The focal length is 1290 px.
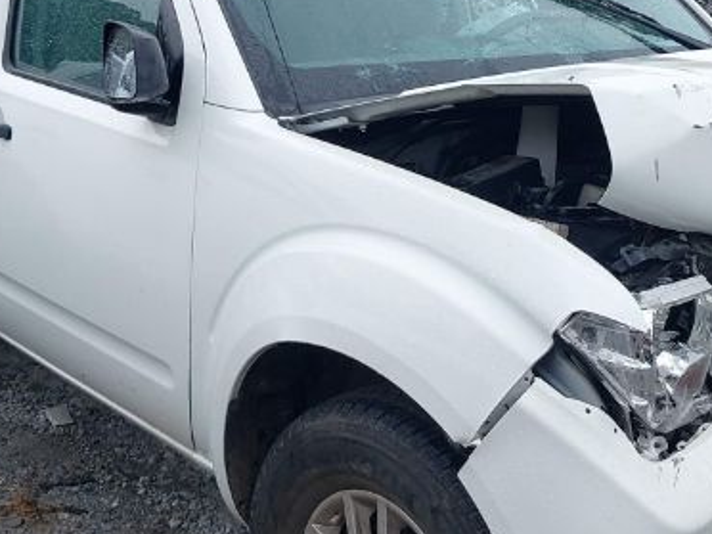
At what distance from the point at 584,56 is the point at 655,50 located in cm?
25

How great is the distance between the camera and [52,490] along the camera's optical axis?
433 cm

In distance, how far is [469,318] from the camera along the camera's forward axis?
7.44 feet

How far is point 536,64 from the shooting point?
3.41 metres

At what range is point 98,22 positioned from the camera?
3574mm

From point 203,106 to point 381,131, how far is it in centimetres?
41

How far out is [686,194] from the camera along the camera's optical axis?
2305 mm

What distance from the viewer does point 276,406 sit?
2.98 metres

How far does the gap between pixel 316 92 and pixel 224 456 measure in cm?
87

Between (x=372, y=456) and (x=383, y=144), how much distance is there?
2.77 ft

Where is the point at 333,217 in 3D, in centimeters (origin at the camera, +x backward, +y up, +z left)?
(-263, 10, 4)

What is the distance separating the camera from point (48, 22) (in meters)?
3.78

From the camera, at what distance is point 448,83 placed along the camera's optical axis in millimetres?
3192

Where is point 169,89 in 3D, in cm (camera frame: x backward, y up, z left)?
(-303, 41, 43)

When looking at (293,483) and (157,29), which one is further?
(157,29)

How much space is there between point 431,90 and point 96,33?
3.80 feet

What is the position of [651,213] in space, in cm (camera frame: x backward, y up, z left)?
(-238, 10, -55)

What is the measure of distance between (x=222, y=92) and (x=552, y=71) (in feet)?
2.47

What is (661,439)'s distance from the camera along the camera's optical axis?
2.19 meters
